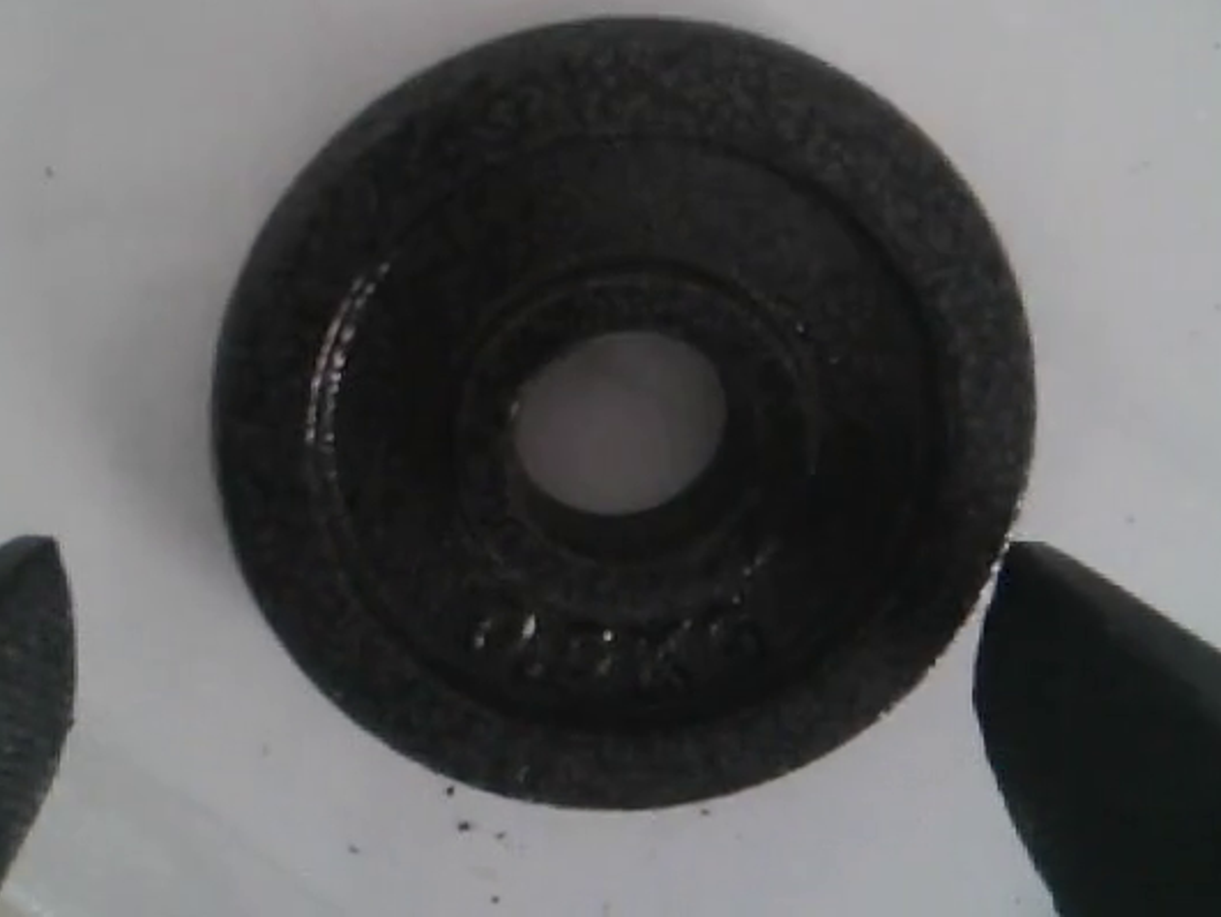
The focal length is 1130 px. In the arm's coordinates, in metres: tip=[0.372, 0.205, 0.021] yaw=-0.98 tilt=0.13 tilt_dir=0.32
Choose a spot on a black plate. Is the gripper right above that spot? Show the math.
Black plate: at (385, 411)
Going straight down, the gripper lands at: (538, 600)
Gap right in the image ≈ -0.017 m
Gap up in the image ≈ 0.022 m
Image right, in the arm's axes = (cos(yaw), sin(yaw)) = (cos(-0.98), sin(-0.98)) = (0.557, -0.830)
Image up, in the arm's axes = (-sin(yaw), cos(yaw)) = (0.830, 0.557)
Move = gap right · image right + gap up · image up = -0.017 · (0.557, -0.830) + 0.022 · (0.830, 0.557) = (0.009, 0.026) m
New position = tip + move = (0.372, 0.205) + (0.009, 0.026) = (0.381, 0.231) m
Length of the move = √(0.009² + 0.026²) = 0.028 m
Lined up (within 0.02 m)? 0.028 ≥ 0.02, so no
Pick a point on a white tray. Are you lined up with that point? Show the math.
White tray: at (42, 44)
Going straight down, the gripper lands at: (538, 600)
Gap right in the image ≈ -0.054 m
Gap up in the image ≈ 0.058 m
Image right, in the arm's axes = (cos(yaw), sin(yaw)) = (cos(-0.98), sin(-0.98)) = (0.557, -0.830)
Image up, in the arm's axes = (-sin(yaw), cos(yaw)) = (0.830, 0.557)
Move = gap right · image right + gap up · image up = -0.054 · (0.557, -0.830) + 0.058 · (0.830, 0.557) = (0.018, 0.077) m
New position = tip + move = (0.372, 0.205) + (0.018, 0.077) = (0.390, 0.282) m
Length of the move = √(0.018² + 0.077²) = 0.079 m
Lined up (within 0.02 m)? 0.079 ≥ 0.02, so no
